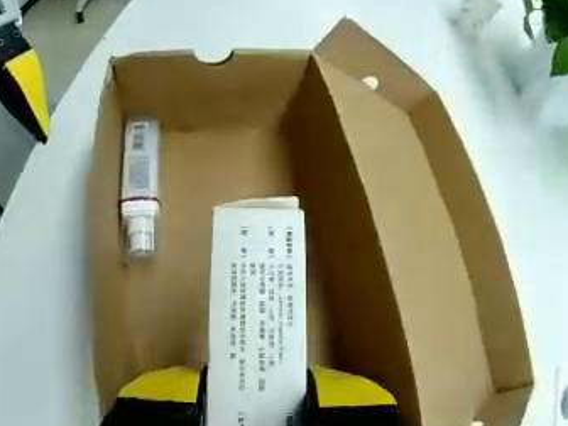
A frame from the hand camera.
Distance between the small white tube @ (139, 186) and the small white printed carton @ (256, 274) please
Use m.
0.171
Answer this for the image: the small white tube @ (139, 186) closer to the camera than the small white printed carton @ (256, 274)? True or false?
False
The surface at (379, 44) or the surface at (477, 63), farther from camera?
surface at (477, 63)
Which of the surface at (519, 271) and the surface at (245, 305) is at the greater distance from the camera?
surface at (519, 271)
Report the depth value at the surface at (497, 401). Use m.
0.219
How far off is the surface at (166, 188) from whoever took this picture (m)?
0.271
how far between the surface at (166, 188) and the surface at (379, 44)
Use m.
0.209
